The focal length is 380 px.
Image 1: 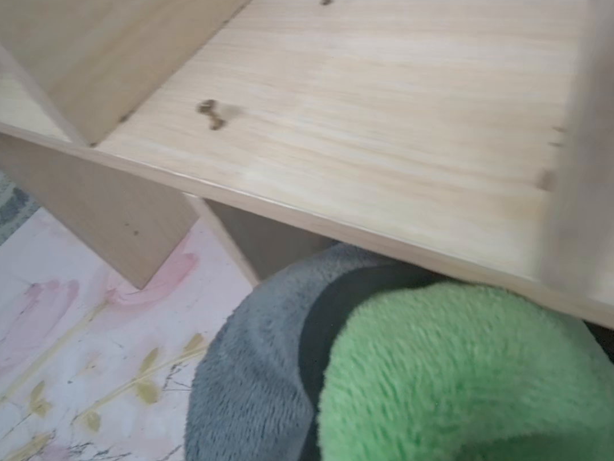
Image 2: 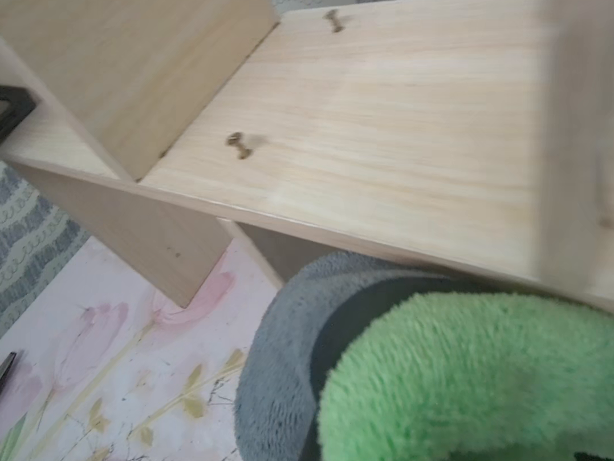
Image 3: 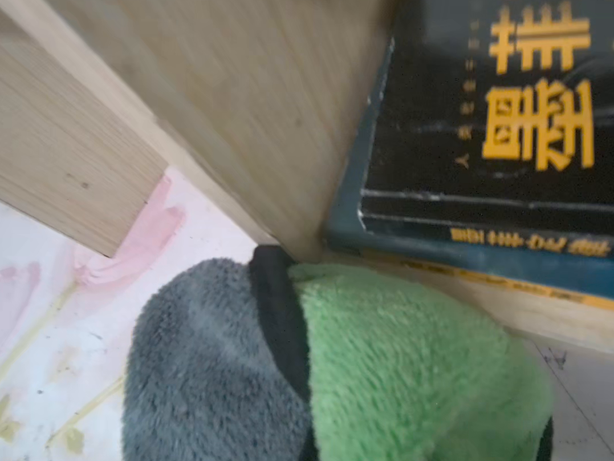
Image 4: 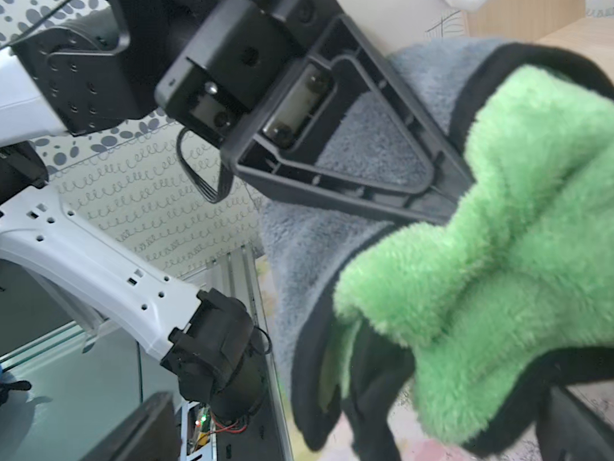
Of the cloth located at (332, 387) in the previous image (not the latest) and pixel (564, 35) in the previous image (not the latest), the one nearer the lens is the cloth located at (332, 387) in the previous image (not the latest).
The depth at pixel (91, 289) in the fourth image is 40 cm.
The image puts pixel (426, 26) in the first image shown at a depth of 17 cm.
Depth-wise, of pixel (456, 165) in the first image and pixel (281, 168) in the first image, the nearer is pixel (456, 165) in the first image.
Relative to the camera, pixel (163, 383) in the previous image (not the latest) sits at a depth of 10 cm.
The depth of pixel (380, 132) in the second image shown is 15 cm.
